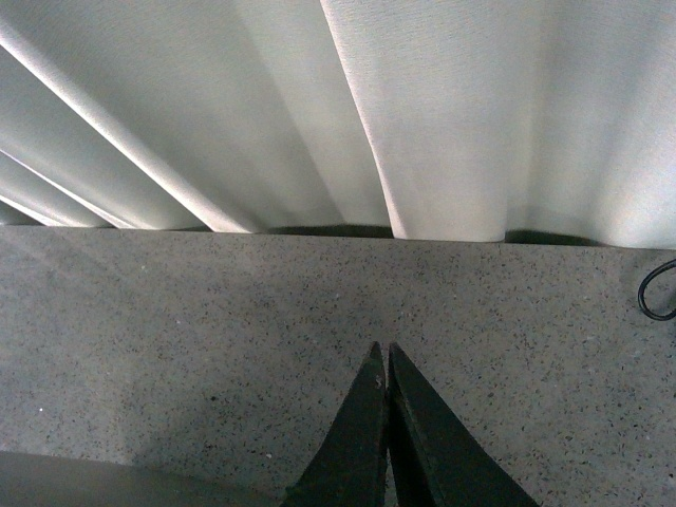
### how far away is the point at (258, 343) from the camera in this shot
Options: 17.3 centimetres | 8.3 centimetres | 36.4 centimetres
36.4 centimetres

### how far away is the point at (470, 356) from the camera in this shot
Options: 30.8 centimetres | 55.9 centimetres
30.8 centimetres

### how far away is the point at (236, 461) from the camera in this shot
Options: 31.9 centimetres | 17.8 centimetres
31.9 centimetres

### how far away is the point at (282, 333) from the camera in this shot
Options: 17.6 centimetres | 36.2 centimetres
36.2 centimetres

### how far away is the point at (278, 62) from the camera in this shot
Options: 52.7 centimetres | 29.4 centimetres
29.4 centimetres

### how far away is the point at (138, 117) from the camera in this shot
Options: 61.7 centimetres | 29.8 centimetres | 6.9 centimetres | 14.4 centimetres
29.8 centimetres

